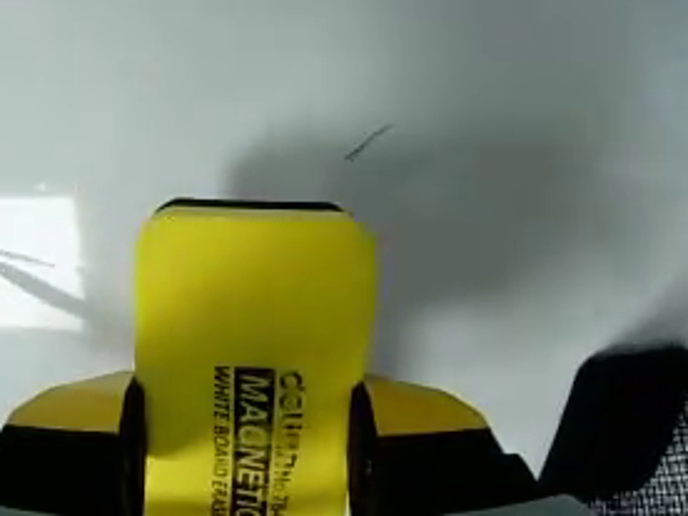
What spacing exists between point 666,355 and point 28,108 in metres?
0.27

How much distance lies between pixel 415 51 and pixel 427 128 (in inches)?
0.96

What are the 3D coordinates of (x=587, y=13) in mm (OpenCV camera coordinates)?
(92, -81, 161)

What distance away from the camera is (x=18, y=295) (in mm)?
150

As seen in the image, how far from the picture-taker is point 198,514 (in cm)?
10.3

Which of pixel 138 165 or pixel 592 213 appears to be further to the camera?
pixel 592 213

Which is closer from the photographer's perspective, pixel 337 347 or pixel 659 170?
pixel 337 347

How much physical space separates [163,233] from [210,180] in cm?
6.4

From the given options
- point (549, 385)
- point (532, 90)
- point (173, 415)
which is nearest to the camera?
point (173, 415)

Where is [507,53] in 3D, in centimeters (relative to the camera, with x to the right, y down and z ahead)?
(5.6, -6.4, 15.9)

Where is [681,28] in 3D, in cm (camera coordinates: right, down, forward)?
(14.5, -8.3, 17.0)

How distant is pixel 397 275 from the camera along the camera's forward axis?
0.554 ft

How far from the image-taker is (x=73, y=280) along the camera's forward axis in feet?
0.50

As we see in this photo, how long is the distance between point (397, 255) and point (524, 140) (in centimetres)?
5.7

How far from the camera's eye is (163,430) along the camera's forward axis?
0.10m

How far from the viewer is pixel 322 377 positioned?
9.9 centimetres

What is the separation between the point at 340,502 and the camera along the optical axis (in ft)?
0.35

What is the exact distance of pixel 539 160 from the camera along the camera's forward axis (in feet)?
0.56

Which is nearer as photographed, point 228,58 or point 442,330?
point 228,58

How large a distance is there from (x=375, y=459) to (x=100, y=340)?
114 millimetres

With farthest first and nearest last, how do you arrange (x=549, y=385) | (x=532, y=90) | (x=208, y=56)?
(x=549, y=385), (x=532, y=90), (x=208, y=56)

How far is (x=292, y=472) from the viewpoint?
103mm

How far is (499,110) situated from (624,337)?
109 mm
